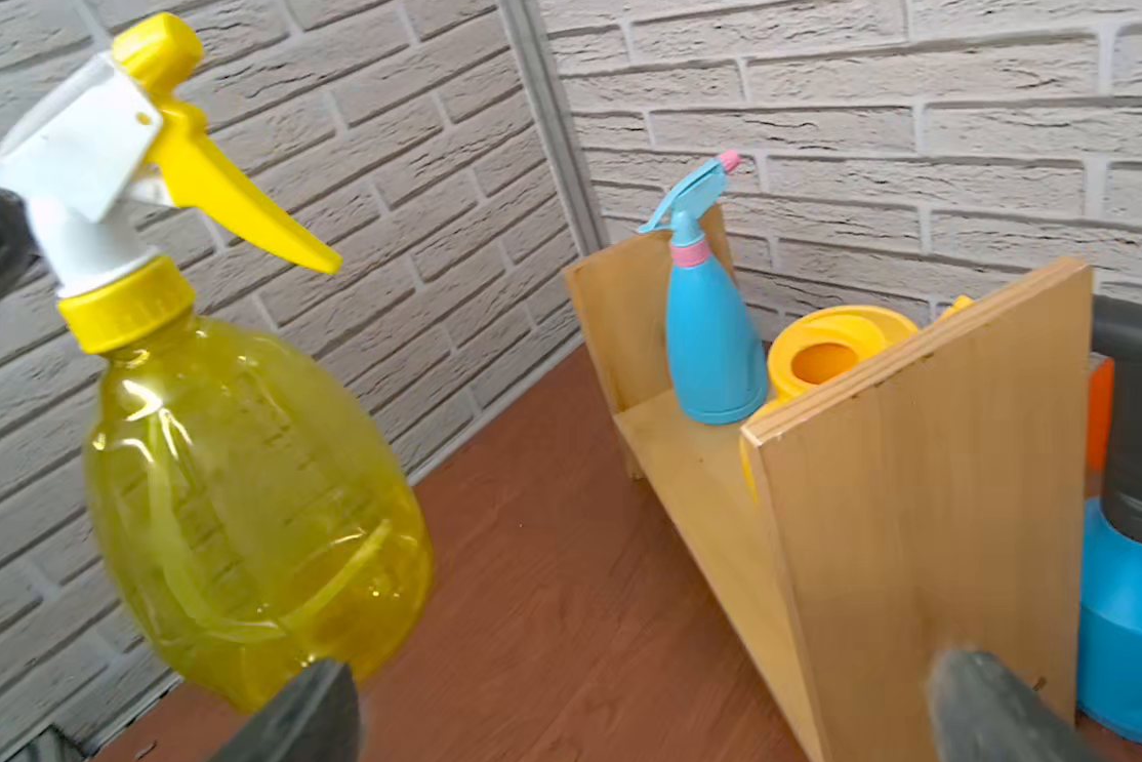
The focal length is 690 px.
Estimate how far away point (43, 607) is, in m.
0.609
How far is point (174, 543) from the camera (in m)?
0.198
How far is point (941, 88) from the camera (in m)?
0.568
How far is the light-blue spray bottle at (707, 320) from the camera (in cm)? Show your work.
True size ≈ 20.0 cm
Opposite edges: (688, 175), (721, 423)
Size in the image = √((721 − 688)² + (423 − 175)²) = 250 px
Distance from the camera = focal length × true size ÷ size in the image = 690 × 20.0 ÷ 250 = 55.2 cm
